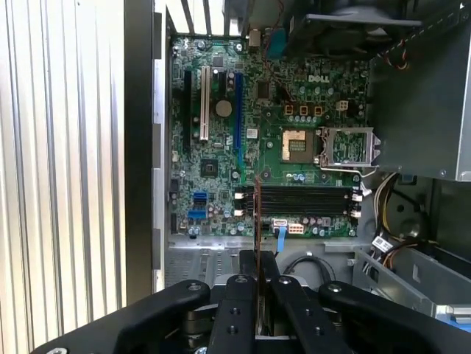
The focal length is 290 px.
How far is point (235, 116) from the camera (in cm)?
35.9
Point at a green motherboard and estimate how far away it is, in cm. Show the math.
Location: (252, 117)
Edge pixels: (263, 233), (270, 60)
Apparent size = √((270 - 263)² + (233 - 60)²) = 173 px
Physical size ≈ 21.4 cm
Depth = focal length · physical size / apparent size = 290 · 21.4 / 173 = 35.9 cm
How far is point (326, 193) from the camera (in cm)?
37.3
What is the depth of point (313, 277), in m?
0.406
